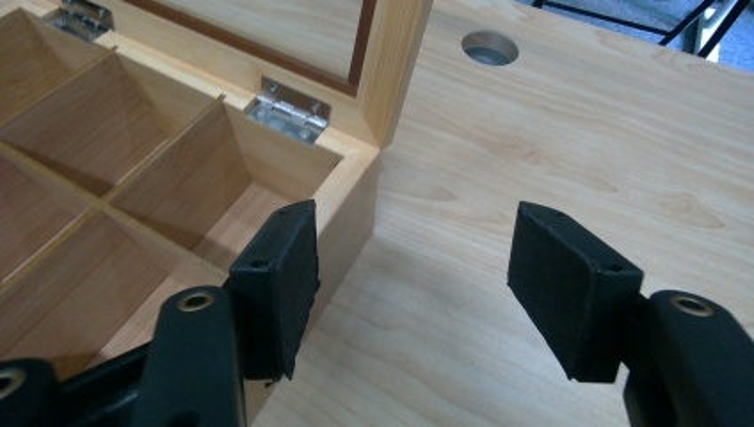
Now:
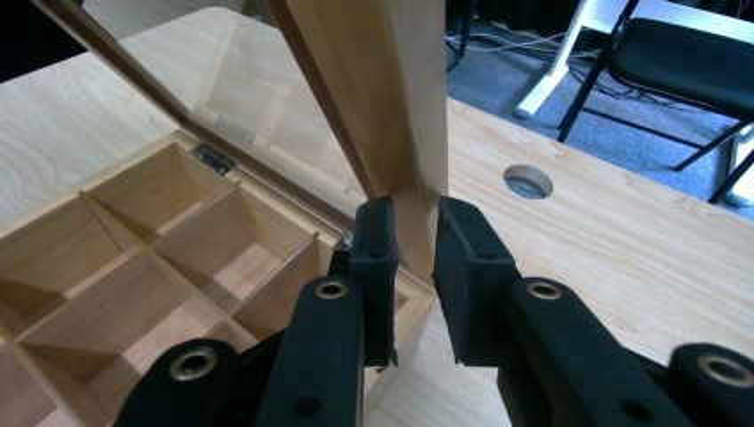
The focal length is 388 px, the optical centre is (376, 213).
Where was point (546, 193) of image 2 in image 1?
[511, 58]
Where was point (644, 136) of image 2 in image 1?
[610, 30]
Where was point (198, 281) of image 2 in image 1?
[94, 188]
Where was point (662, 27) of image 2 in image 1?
out of view
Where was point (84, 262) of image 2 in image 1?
out of view
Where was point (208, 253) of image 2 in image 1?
[98, 149]
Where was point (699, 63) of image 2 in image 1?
out of view
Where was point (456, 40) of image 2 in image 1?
out of view
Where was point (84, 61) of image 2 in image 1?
out of view
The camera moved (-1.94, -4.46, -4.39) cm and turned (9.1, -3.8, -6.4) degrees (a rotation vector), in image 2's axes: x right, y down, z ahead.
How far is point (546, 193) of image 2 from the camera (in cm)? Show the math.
Match in image 1: (511, 58)
Lens distortion: small
With the camera's turn undone = (511, 58) rotated by (-9.1, 3.8, 6.4) degrees = (546, 139)
Disparity in y = 139 - 193 = -54 px
Pixels from centre = 139 - 213 = -74 px
Depth = (focal length * move down - pixels from centre * move ahead) / disparity = (388 * (-4.46) - (-74) * (-4.39)) / (-54) = (-1730.48 - 324.86) / (-54) = -2055.34 / (-54) = 38.1 cm
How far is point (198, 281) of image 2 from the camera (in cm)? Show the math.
Match in image 1: (94, 188)
Lens distortion: small
With the camera's turn undone = (94, 188) rotated by (-9.1, 3.8, 6.4) degrees = (133, 221)
Disparity in x = 133 - 198 = -65 px
Pixels from centre = 133 - 376 = -243 px
Depth = (focal length * move right - pixels from centre * move ahead) / disparity = (388 * (-1.94) - (-243) * (-4.39)) / (-65) = (-752.72 - 1066.77) / (-65) = -1819.49 / (-65) = 28.0 cm
